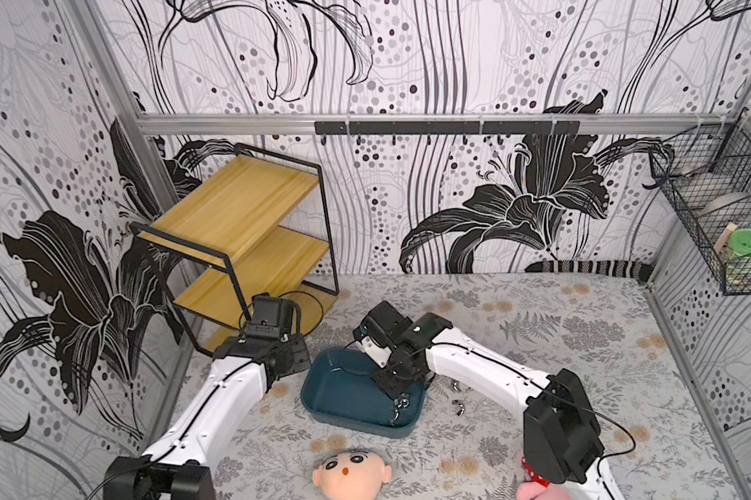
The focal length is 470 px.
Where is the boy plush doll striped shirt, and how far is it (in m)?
(352, 480), 0.816 m
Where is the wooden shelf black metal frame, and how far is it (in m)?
(239, 234), 0.827 m
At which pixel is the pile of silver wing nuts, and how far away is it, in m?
(401, 403), 0.987 m
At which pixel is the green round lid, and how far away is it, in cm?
(743, 241), 81.4 cm
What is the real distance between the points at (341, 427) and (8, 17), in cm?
81.9
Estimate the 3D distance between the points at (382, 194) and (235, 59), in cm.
39.3
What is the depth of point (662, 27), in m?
0.83
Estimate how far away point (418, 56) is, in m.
0.86
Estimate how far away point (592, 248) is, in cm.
121.5
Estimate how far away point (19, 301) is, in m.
0.67
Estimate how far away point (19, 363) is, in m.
0.68
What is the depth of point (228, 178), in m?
0.94
